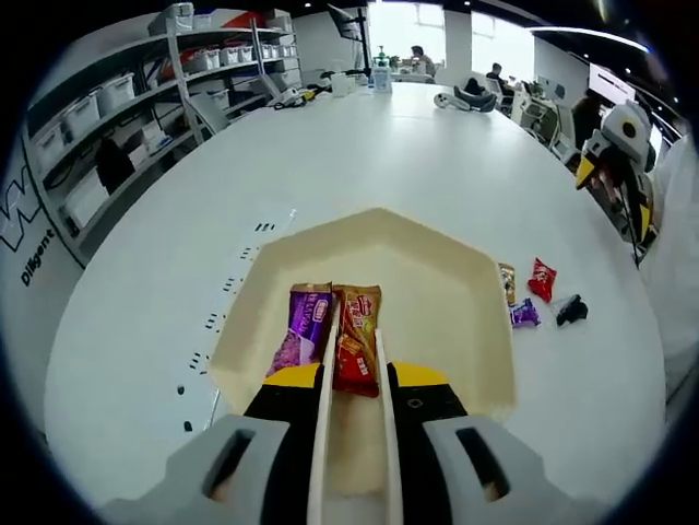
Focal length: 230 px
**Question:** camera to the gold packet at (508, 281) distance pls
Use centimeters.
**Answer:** ~17.1 cm.

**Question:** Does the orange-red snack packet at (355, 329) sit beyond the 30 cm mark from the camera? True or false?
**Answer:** False.

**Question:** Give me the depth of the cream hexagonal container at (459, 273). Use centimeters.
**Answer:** ~17.3 cm.

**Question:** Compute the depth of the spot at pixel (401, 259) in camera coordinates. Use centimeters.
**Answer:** ~19.6 cm.

